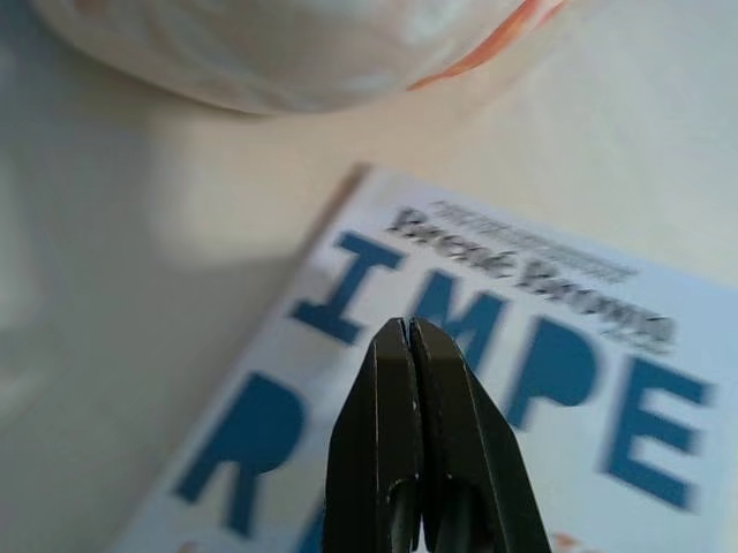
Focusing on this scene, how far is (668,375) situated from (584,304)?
3.3 cm

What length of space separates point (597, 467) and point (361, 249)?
0.10 meters

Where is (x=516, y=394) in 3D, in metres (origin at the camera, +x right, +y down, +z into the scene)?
(0.046, 0.038, 0.147)

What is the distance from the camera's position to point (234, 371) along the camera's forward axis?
0.14 m

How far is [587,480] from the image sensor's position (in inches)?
5.11

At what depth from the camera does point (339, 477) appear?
6.5cm

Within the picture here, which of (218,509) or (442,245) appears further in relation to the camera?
(442,245)

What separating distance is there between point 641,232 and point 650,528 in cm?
11.6

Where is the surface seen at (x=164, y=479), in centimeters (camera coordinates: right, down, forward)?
(-5.3, 5.4, 12.2)

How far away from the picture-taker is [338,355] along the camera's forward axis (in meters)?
0.14

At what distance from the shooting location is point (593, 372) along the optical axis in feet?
0.50

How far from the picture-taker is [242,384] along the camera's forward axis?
0.443 feet

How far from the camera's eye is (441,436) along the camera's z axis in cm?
7.0

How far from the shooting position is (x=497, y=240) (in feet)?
0.57

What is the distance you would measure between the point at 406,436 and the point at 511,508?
0.02 metres

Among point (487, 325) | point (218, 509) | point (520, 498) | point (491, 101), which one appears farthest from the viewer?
point (491, 101)

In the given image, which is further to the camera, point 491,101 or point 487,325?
point 491,101

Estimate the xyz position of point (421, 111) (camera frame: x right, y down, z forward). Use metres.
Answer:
(0.024, -0.072, 0.208)

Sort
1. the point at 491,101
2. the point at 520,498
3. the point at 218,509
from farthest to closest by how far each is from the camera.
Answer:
the point at 491,101 → the point at 218,509 → the point at 520,498

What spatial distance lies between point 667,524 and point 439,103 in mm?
174

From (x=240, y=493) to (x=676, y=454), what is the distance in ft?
0.40

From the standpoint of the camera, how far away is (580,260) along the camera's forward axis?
0.587ft

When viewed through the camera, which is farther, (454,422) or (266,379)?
(266,379)
